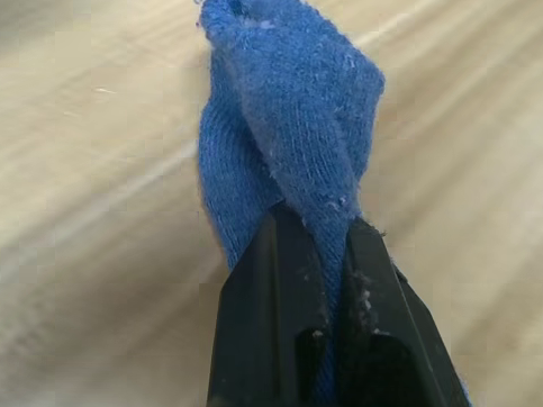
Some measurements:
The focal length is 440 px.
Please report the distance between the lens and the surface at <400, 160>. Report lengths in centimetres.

13.7 cm

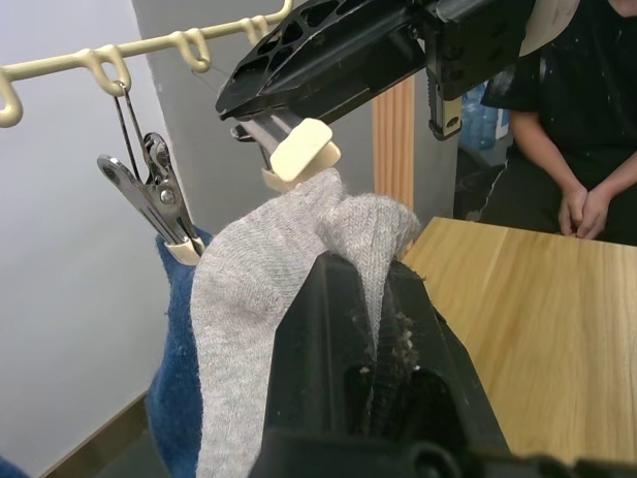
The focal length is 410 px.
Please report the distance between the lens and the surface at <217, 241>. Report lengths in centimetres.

11.2 cm

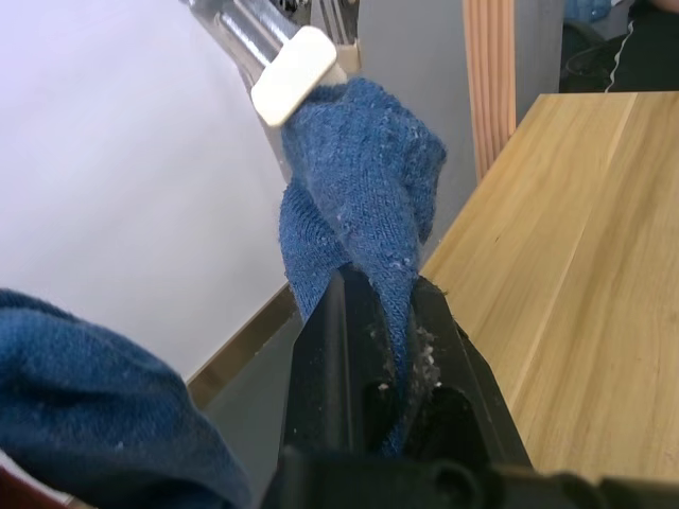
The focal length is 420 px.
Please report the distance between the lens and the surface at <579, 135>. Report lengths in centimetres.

42.0 cm

